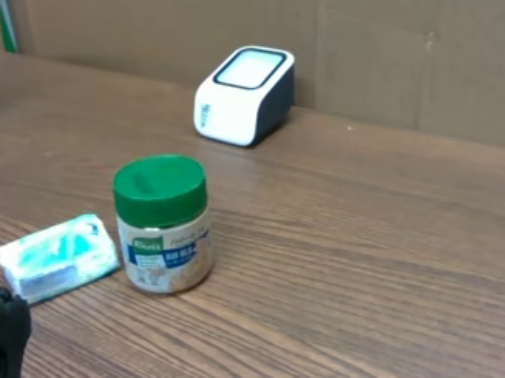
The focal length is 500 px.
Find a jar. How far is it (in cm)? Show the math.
Pixel: (159, 182)
Opposite edges: (156, 155), (172, 292)
Apparent size = sqrt((172 - 156)**2 + (292 - 155)**2) = 138 px
Real size ~ 10.1 cm
Distance = focal length * real size / apparent size = 500 * 10.1 / 138 = 36.6 cm
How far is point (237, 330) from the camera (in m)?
0.34
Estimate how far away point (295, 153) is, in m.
0.59
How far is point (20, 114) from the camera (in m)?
0.69
